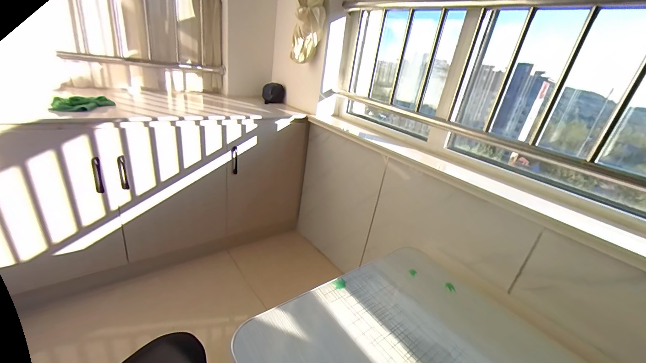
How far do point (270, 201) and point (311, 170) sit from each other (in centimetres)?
28.3

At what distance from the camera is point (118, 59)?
3.858 feet

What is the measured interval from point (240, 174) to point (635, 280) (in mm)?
1331

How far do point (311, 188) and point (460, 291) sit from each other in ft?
3.25

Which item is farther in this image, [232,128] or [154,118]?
[232,128]

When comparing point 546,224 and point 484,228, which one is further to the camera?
point 484,228

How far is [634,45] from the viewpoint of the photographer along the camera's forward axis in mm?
614

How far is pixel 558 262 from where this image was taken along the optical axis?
721mm

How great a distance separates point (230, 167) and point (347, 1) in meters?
0.90

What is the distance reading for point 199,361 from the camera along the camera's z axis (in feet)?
1.60

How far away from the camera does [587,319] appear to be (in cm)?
69.1

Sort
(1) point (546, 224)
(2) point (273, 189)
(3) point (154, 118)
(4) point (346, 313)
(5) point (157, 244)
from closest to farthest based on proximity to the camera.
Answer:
1. (4) point (346, 313)
2. (1) point (546, 224)
3. (3) point (154, 118)
4. (5) point (157, 244)
5. (2) point (273, 189)

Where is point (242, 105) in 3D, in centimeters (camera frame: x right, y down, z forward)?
(-41.4, -39.4, 143.4)

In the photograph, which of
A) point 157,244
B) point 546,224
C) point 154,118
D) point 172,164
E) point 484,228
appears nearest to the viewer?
point 546,224

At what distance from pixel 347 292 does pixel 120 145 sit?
2.993ft

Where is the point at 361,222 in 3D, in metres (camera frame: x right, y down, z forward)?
(0.184, 0.197, 1.318)

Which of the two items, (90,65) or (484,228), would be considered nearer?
(484,228)

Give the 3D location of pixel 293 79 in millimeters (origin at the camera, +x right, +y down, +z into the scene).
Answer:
(-162, -566, 1549)

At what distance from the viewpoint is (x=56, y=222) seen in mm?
936

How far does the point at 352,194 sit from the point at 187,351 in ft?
3.19

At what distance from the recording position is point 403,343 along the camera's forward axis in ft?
1.83

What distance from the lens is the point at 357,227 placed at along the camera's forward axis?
1348 mm

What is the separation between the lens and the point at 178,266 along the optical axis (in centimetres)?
129.4
